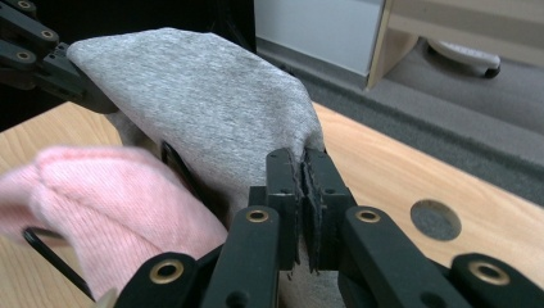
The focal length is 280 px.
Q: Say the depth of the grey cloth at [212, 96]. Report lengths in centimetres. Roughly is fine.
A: I'd say 12 centimetres.
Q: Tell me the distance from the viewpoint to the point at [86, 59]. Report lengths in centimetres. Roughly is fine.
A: It's about 14 centimetres away.
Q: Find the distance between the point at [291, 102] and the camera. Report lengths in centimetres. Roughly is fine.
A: Approximately 11 centimetres.
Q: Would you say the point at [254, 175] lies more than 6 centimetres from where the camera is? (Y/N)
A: Y
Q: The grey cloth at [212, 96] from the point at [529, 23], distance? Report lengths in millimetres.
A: approx 1235 millimetres
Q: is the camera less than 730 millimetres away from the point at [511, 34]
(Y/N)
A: N
